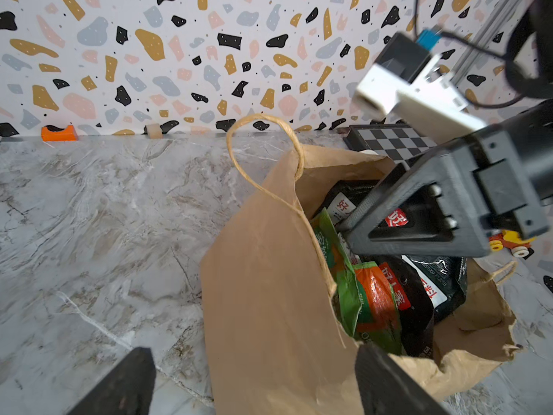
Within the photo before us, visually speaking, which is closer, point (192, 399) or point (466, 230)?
point (466, 230)

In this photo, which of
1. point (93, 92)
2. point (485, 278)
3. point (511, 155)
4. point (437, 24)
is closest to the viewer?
point (511, 155)

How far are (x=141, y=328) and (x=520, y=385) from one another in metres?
0.637

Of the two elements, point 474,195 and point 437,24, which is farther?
point 437,24

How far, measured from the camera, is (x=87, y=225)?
1.415 feet

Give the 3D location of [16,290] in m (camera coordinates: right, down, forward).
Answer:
(-0.390, 0.116, 0.348)

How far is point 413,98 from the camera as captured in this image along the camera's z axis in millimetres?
185

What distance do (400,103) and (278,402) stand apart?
23.2 centimetres

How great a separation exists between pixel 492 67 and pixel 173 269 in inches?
37.07

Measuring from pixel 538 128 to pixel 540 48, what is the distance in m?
0.044

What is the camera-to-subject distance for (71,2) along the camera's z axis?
40.8cm

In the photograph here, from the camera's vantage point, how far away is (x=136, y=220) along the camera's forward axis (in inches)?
18.10

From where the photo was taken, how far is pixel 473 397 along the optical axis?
0.435 meters

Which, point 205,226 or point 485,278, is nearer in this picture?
point 485,278

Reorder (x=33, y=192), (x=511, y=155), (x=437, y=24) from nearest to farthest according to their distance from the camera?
1. (x=511, y=155)
2. (x=33, y=192)
3. (x=437, y=24)

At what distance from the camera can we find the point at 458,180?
0.524 feet

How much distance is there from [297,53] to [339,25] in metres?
0.105

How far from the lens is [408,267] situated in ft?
0.847

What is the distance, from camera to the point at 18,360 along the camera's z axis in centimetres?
30.6

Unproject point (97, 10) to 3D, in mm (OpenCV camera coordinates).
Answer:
(-312, -320, 427)

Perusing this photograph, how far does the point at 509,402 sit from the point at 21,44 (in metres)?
1.005

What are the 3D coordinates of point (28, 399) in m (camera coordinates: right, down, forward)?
(-0.310, 0.224, 0.289)

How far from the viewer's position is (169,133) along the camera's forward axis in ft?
2.115
